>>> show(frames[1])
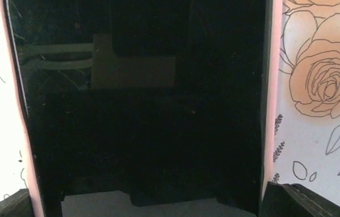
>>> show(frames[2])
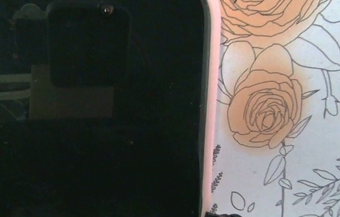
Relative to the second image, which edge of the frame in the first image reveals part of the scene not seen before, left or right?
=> left
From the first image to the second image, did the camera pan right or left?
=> right
